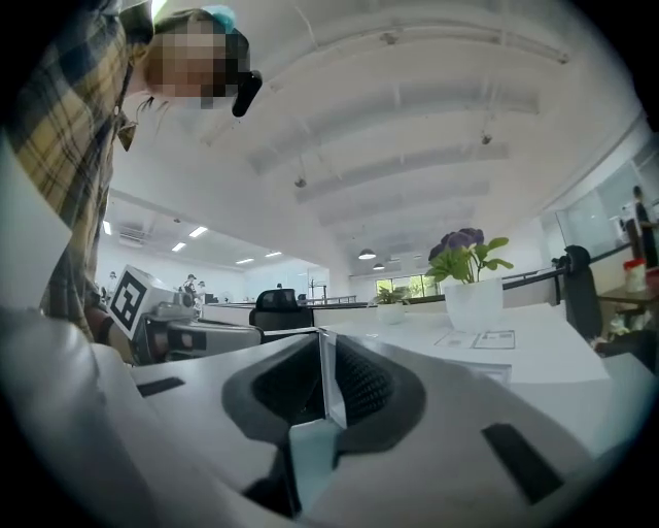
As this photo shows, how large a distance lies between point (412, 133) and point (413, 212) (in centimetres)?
250.3

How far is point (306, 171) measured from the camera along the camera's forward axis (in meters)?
2.940

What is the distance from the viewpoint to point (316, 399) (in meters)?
0.298

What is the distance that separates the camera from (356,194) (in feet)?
12.222

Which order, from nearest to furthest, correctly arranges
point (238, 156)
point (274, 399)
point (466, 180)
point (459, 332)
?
point (274, 399)
point (459, 332)
point (238, 156)
point (466, 180)

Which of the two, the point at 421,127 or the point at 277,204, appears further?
the point at 277,204

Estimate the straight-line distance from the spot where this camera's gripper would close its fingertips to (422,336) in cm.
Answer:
18.4

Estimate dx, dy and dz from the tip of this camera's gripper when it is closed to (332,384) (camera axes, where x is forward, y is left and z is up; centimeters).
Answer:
(20.5, -1.2, -23.8)

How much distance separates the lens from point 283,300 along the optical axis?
112.3 centimetres

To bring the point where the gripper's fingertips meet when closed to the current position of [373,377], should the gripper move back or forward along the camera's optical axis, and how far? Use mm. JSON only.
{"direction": "back", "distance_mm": 43}

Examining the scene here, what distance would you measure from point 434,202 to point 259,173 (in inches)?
176.86

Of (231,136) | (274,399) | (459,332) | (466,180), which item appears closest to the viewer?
(274,399)

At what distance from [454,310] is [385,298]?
14.9cm

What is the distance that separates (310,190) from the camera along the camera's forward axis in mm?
3501

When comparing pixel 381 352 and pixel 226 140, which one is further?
pixel 226 140

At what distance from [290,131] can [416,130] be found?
83.95 inches

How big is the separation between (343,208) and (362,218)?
686 millimetres

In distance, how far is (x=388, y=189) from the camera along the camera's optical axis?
354.7 centimetres

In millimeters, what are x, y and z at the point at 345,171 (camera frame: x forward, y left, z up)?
(3067, -333, 1920)

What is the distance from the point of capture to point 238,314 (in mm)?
1322

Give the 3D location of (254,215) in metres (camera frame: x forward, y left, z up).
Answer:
(2.880, 1.510, 0.923)

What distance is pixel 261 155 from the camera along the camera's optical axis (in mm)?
2375

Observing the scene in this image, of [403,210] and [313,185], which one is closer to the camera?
[313,185]

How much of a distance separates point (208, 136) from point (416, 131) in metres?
3.461

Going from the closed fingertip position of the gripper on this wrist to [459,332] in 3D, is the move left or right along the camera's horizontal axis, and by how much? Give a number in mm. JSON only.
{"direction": "right", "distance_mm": 190}

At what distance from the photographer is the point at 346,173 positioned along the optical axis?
3.126 metres

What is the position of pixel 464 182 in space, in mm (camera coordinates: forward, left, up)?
(2908, -3372, 1974)
